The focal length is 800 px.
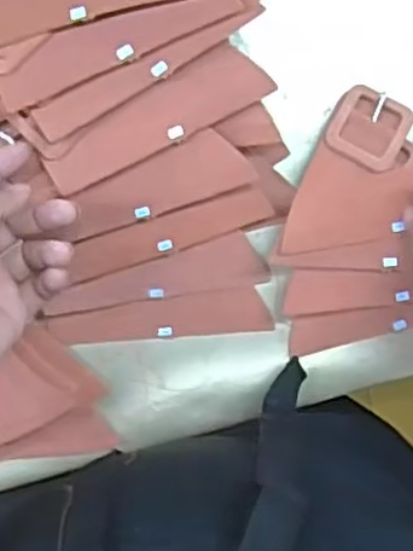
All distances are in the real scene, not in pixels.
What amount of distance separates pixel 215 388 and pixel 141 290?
0.084 m

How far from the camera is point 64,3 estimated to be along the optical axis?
44.0 cm

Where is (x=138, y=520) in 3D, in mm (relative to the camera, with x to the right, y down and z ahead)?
(-32, 114, 382)

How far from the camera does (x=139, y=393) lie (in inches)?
21.19

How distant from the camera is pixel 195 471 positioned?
0.419 m

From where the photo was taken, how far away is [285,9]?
0.514m

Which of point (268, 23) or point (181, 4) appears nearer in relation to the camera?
point (181, 4)

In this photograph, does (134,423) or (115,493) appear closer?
(115,493)

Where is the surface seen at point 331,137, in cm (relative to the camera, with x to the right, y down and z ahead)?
(8.0, -8.8, 50.1)

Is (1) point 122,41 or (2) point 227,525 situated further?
(1) point 122,41

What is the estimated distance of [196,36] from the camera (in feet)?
1.476

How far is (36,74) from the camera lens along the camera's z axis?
451 millimetres

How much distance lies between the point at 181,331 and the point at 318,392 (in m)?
0.100

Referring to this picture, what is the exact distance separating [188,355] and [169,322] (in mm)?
27

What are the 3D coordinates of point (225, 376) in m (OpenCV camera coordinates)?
(0.013, 0.067, 0.541)

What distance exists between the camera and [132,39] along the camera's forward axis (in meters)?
0.444

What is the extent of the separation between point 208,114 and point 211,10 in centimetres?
6.1

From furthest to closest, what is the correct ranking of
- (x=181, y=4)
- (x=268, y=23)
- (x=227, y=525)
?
(x=268, y=23), (x=181, y=4), (x=227, y=525)

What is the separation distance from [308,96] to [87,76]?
0.497 feet

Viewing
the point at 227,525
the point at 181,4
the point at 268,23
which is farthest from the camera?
the point at 268,23

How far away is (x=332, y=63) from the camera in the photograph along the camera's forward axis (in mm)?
516

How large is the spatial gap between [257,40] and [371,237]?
0.489ft

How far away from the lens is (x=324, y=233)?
0.493 metres
